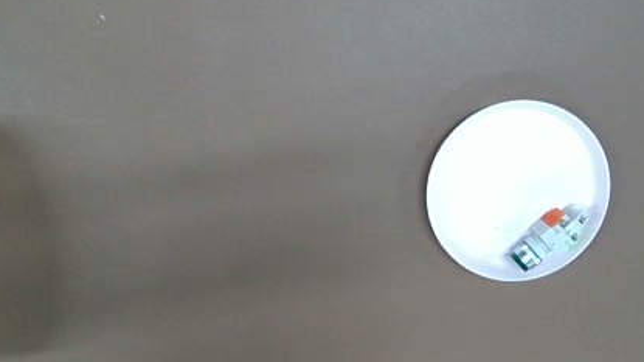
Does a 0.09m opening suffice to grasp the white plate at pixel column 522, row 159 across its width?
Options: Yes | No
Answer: No
